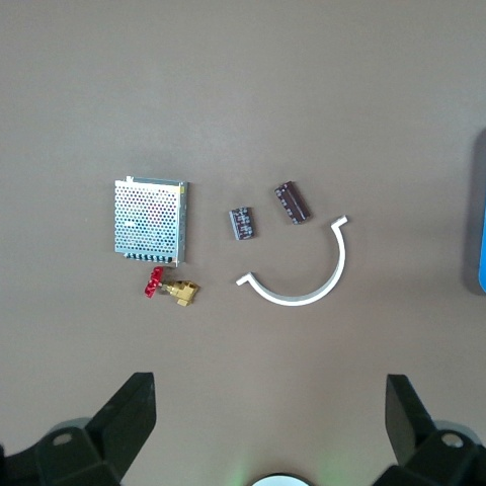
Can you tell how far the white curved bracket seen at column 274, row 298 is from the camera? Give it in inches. It's roughly 24.5 in from the lens.
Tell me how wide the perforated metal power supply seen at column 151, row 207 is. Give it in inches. Roughly 4.2 in.
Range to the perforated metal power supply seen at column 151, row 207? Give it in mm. It's 587 mm away.
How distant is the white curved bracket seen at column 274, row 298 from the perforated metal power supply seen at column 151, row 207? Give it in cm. Looks like 23.4 cm.
